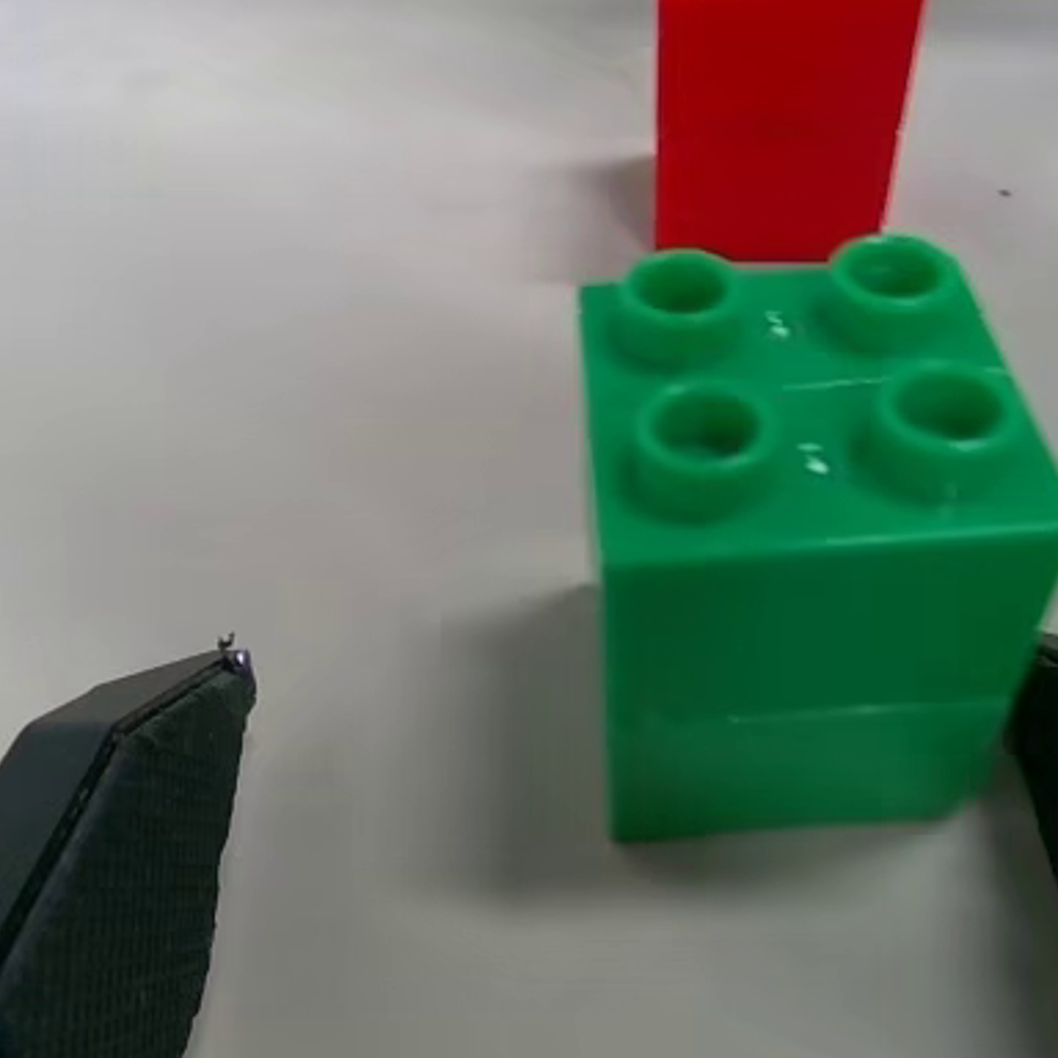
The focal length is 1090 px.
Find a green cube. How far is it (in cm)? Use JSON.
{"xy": [838, 524], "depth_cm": 7.4}
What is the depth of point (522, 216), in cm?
16.7
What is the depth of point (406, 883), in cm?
9.7
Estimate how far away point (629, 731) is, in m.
0.086
